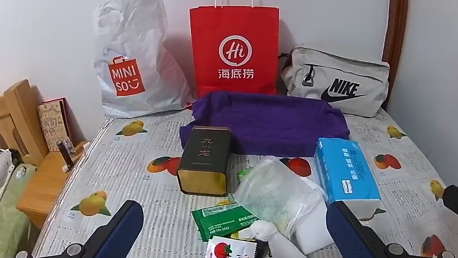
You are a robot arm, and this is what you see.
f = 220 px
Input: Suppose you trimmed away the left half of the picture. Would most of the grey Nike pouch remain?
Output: Yes
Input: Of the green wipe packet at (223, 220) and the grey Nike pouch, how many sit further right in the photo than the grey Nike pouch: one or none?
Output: None
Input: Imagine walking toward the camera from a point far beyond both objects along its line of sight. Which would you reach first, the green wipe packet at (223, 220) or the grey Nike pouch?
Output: The grey Nike pouch
